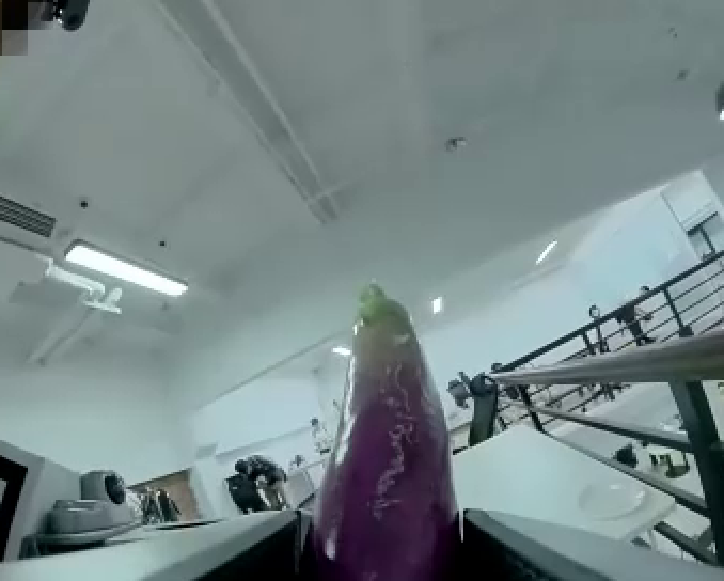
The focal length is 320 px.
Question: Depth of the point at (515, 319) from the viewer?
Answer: 7.82 m

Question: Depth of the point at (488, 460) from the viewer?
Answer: 1.16 m

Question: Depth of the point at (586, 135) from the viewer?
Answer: 3.45 m

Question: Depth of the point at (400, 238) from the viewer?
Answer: 3.66 m

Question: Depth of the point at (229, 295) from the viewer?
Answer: 3.95 m

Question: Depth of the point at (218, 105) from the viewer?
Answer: 2.14 m

